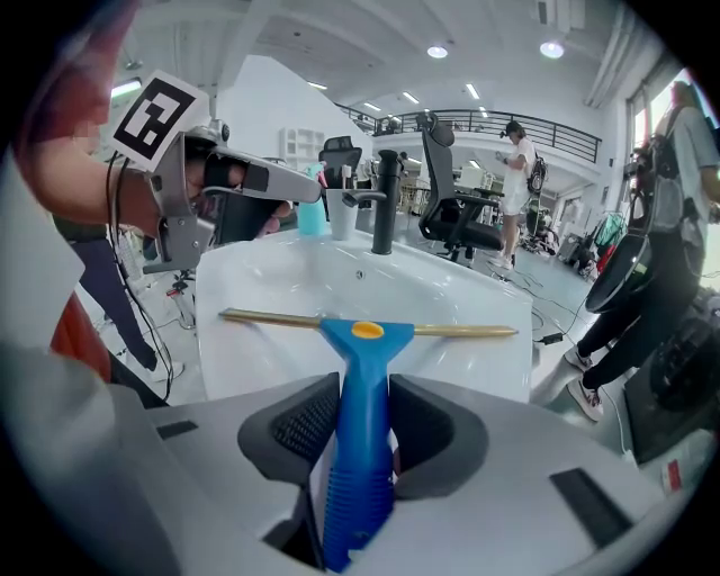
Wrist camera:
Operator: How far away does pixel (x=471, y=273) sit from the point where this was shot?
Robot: 292 millimetres.
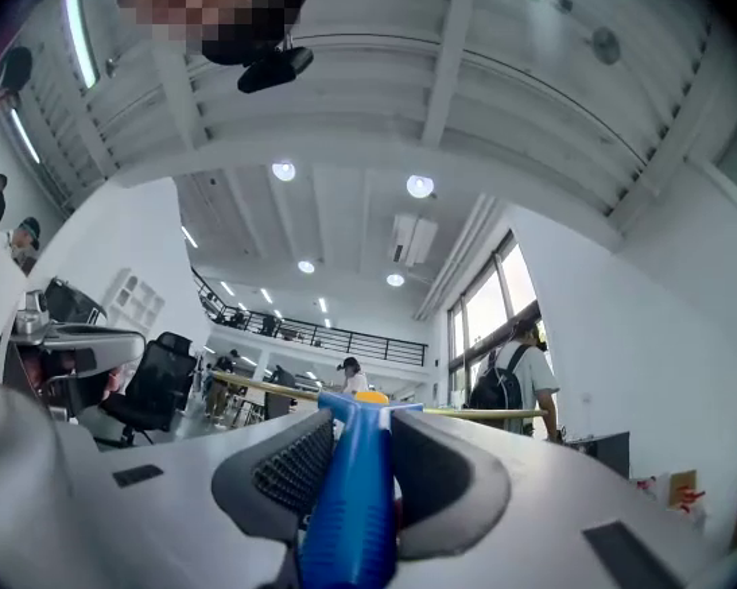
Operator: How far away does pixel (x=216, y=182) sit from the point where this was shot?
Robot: 5234 millimetres.
